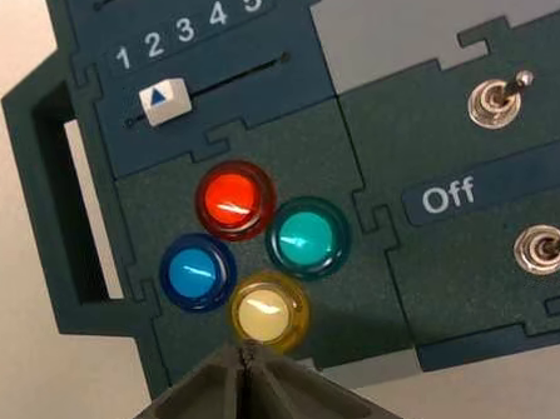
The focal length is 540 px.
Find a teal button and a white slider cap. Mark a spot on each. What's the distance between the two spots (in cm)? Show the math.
Teal button: at (307, 235), depth ≈ 19.9 cm
White slider cap: at (164, 100), depth ≈ 20.8 cm
Gap across the image ≈ 7.6 cm
Depth gap = 20.8 - 19.9 = 0.9 cm
Distance = sqrt(gap across the image^2 + depth gap^2) = sqrt(7.6^2 + 0.9^2) = 7.7 cm
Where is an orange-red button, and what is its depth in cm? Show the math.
Location: (234, 198)
Edge pixels: (196, 200), (276, 200)
Apparent size = 276 - 196 = 80 px
True size ≈ 3.2 cm
Distance = focal length * true size / apparent size = 540 * 3.2 / 80 = 21.6 cm
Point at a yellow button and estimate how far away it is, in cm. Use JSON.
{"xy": [268, 312], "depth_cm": 20.5}
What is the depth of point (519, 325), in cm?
18.2
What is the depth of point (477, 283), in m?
0.186
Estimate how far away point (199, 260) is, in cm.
21.2
